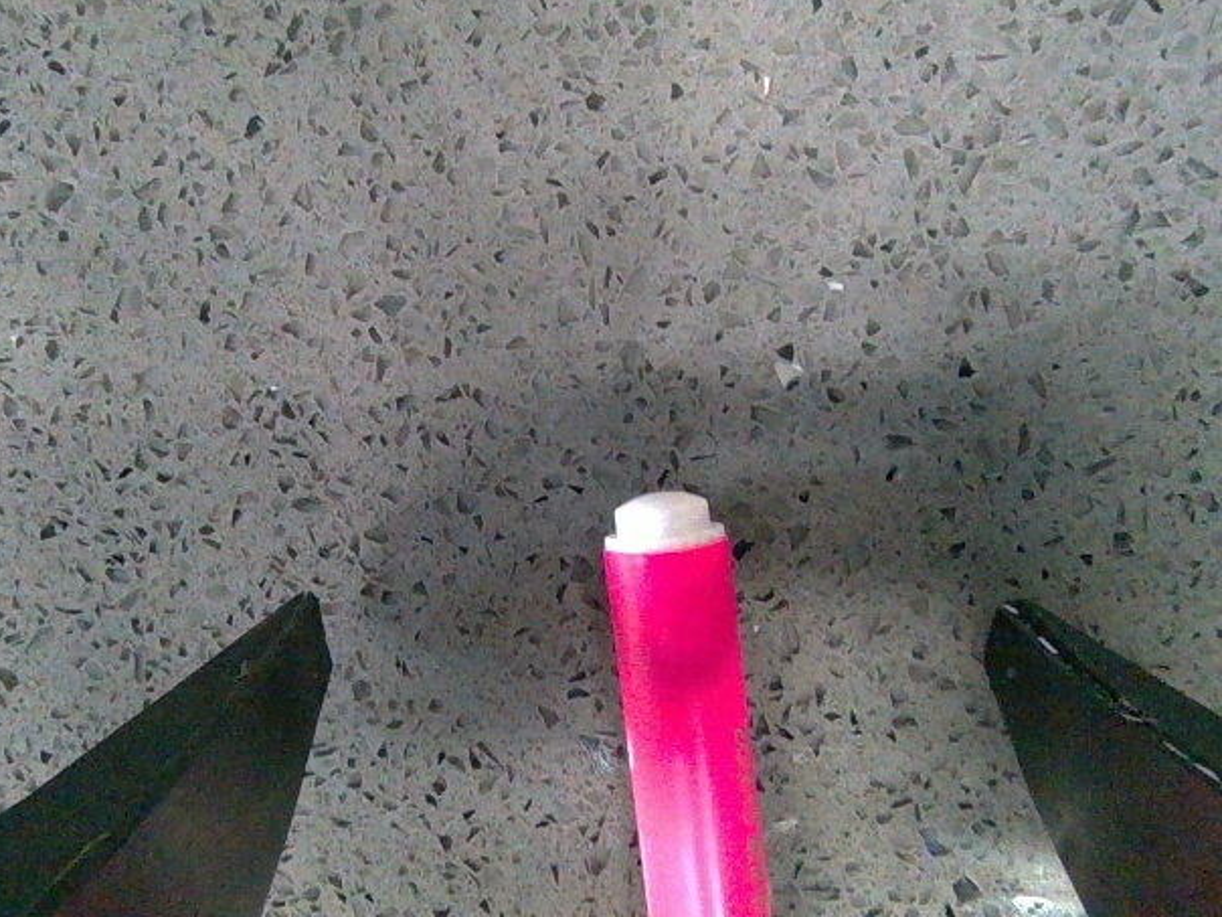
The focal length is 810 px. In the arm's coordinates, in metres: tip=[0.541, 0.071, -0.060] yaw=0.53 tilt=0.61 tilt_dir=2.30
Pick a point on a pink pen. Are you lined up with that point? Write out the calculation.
Pink pen: at (686, 735)
Where the gripper would land, going straight down: (638, 621)
Gap right in the image: about 0.007 m
Gap up in the image: about -0.012 m
Image right, in the arm's axes = (cos(yaw), sin(yaw)) = (cos(0.53), sin(0.53)) = (0.863, 0.506)
Image up, in the arm's axes = (-sin(yaw), cos(yaw)) = (-0.506, 0.863)
Move = gap right * image right + gap up * image up = 0.007 * (0.863, 0.506) + (-0.012) * (-0.506, 0.863) = (0.012, -0.007) m
New position = tip + move = (0.541, 0.071) + (0.012, -0.007) = (0.553, 0.064) m
Distance to move = sqrt(0.012^2 + (-0.007)^2) = 0.014 m
Lined up (within 0.02 m)? 0.014 < 0.02, so yes
